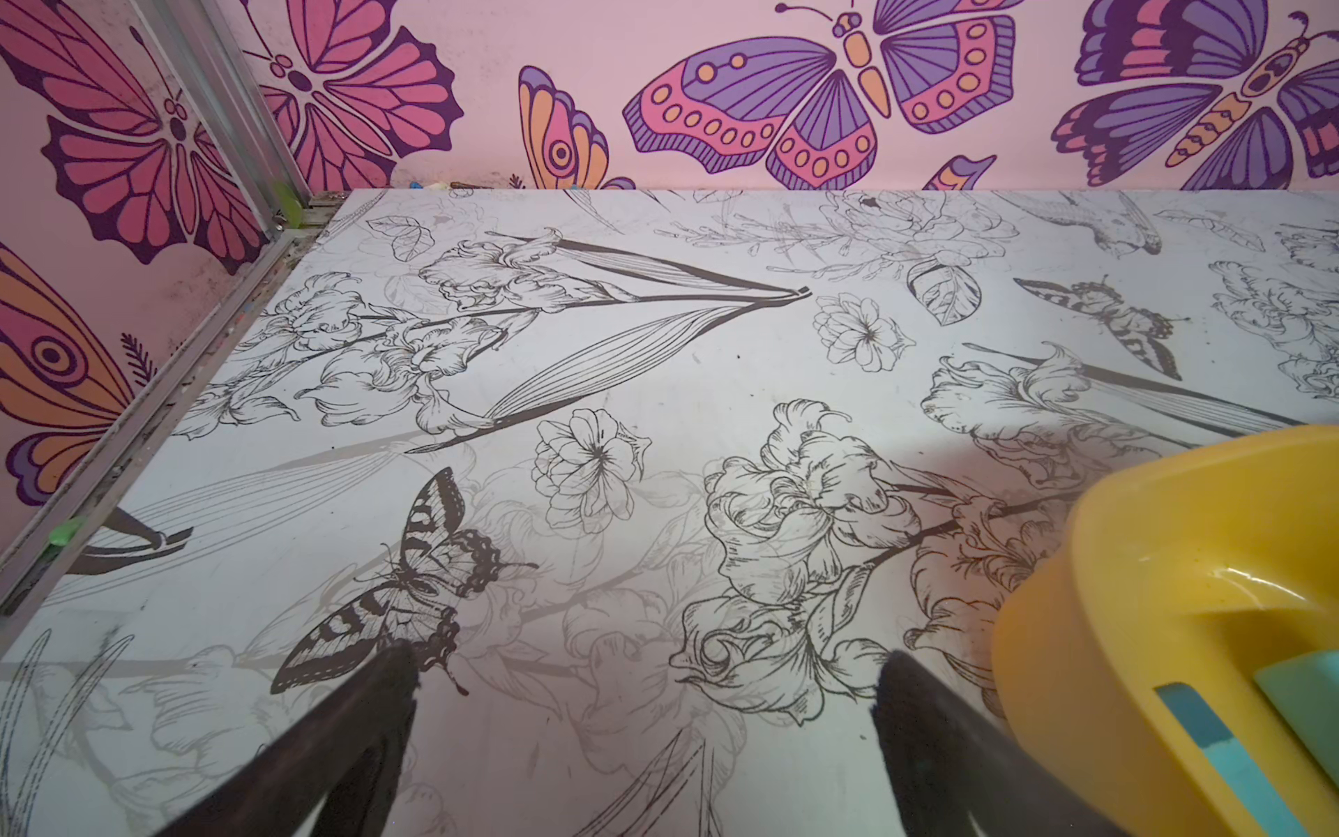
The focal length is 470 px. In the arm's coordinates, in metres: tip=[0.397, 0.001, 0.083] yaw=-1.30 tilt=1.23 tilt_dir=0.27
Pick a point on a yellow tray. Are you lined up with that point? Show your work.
Yellow tray: at (1188, 588)
Going straight down, the gripper lands at: (654, 755)
Gap right in the picture: about 0.207 m
Gap up in the picture: about 0.049 m
Picture right, in the arm's axes = (cos(yaw), sin(yaw)) = (cos(-1.30), sin(-1.30)) = (0.267, -0.964)
Picture up, in the arm's axes = (-sin(yaw), cos(yaw)) = (0.964, 0.267)
Move = gap right * picture right + gap up * picture up = 0.207 * (0.267, -0.964) + 0.049 * (0.964, 0.267) = (0.103, -0.186) m
Goal = tip + move = (0.397, 0.001) + (0.103, -0.186) = (0.500, -0.185) m
Length of the move = sqrt(0.103^2 + (-0.186)^2) = 0.213 m
Lined up (within 0.02 m)? 0.213 >= 0.02, so no
